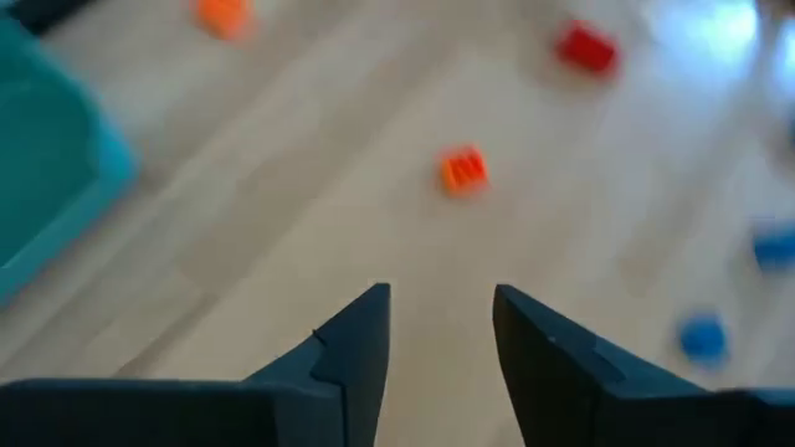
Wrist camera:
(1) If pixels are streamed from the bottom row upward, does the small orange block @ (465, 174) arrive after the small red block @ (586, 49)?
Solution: no
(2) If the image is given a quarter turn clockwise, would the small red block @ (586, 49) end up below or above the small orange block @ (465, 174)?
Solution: below
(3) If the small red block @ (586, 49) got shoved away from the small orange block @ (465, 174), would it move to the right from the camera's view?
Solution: yes
